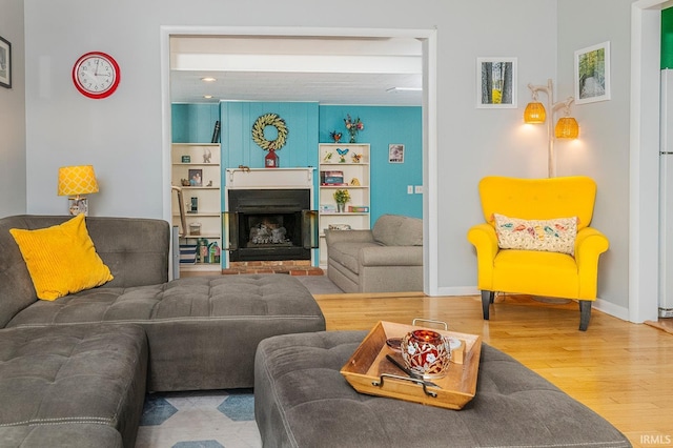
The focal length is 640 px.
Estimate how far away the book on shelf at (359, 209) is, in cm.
982.8
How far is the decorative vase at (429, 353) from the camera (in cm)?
193.8
